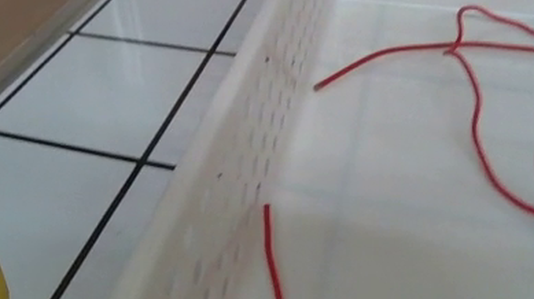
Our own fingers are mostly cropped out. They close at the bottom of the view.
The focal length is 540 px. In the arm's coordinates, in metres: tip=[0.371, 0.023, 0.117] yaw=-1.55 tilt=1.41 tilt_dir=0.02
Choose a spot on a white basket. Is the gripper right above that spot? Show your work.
White basket: at (413, 270)
Going straight down, the gripper lands: below the picture
Gap right in the picture: about 0.055 m
Gap up in the picture: about 0.075 m
Picture right, in the arm's axes = (cos(yaw), sin(yaw)) = (cos(-1.55), sin(-1.55)) = (0.021, -1.000)
Picture up, in the arm's axes = (-sin(yaw), cos(yaw)) = (1.000, 0.021)
Move = gap right * picture right + gap up * picture up = 0.055 * (0.021, -1.000) + 0.075 * (1.000, 0.021) = (0.076, -0.053) m
New position = tip + move = (0.371, 0.023) + (0.076, -0.053) = (0.447, -0.030) m
Distance to move = sqrt(0.076^2 + (-0.053)^2) = 0.093 m
Lined up (within 0.02 m)? 0.093 >= 0.02, so no
